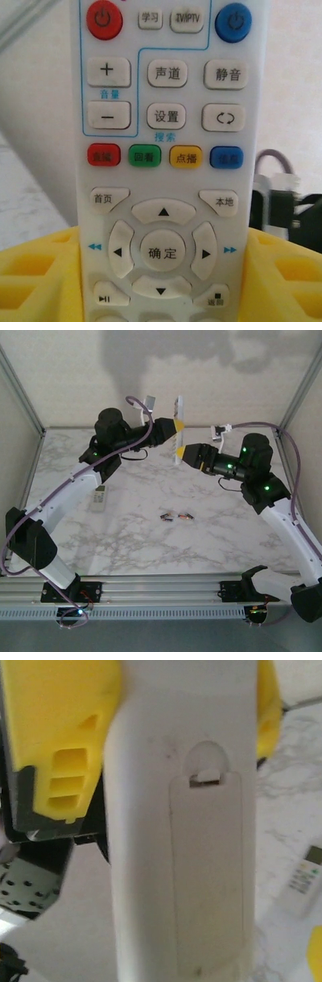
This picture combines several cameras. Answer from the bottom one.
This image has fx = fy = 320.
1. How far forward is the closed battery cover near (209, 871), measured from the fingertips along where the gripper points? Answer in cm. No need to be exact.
Still 1 centimetre.
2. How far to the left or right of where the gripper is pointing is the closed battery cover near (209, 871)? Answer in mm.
17 millimetres right or so.
